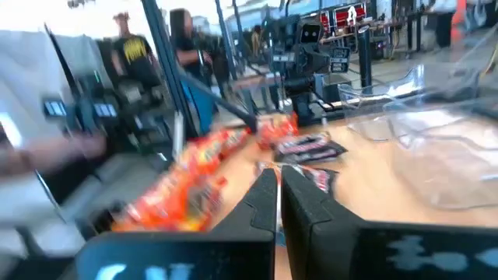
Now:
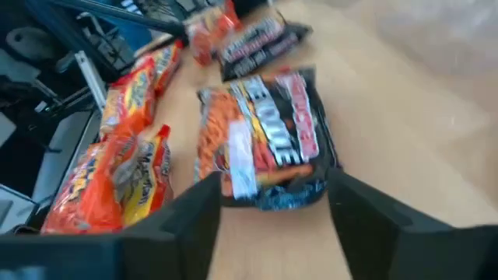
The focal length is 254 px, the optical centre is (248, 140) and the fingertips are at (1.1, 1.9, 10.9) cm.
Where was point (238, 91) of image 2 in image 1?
[284, 169]
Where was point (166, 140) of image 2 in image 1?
[221, 188]
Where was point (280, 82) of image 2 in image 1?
[312, 172]
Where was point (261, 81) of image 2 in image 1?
[300, 168]
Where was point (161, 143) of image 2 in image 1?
[218, 189]
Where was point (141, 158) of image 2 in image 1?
[203, 193]
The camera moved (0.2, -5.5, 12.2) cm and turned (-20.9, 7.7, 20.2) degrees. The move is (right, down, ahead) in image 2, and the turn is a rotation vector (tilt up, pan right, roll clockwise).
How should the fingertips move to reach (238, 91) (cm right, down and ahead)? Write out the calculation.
Match in image 1: (284, 169)
Lens distortion: small
Without the rotation = (284, 169) rotated by (20.9, -7.7, -20.2) degrees = (242, 68)
Disparity in y = 68 − 91 = -23 px
Pixels from centre = 68 − 140 = -72 px
Depth = (focal length × move down − pixels from centre × move ahead) ÷ disparity = (254 × (-5.5) − (-72) × 12.2) ÷ (-23) = (-1397 − (-878.4)) ÷ (-23) = -518.6 ÷ (-23) = 22.5 cm
Right of the camera = (x − centre x) × depth ÷ focal length = (238 − 248) × 22.5 ÷ 254 = -0.9 cm
Down from the camera = (y − centre y) × depth ÷ focal length = (91 − 140) × 22.5 ÷ 254 = -4.3 cm
Offset = (right, down, depth) − fingertips = (-0.9, -4.3, 22.5) − (1.1, 1.9, 10.9) = (-2.0, -6.2, 11.6) cm
Between the fingers? no
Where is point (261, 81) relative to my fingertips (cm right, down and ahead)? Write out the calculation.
Match in image 1: (300, 168)
Lens distortion: small
Without the rotation = (300, 168) rotated by (20.9, -7.7, -20.2) degrees = (257, 62)
Disparity in y = 62 − 81 = -19 px
Pixels from centre = 62 − 140 = -78 px
Depth = (focal length × move down − pixels from centre × move ahead) ÷ disparity = (254 × (-5.5) − (-78) × 12.2) ÷ (-19) = (-1397 − (-951.6)) ÷ (-19) = -445.4 ÷ (-19) = 23.4 cm
Right of the camera = (x − centre x) × depth ÷ focal length = (261 − 248) × 23.4 ÷ 254 = 1.2 cm
Down from the camera = (y − centre y) × depth ÷ focal length = (81 − 140) × 23.4 ÷ 254 = -5.4 cm
Offset = (right, down, depth) − fingertips = (1.2, -5.4, 23.4) − (1.1, 1.9, 10.9) = (0.1, -7.3, 12.5) cm
Between the fingers? no
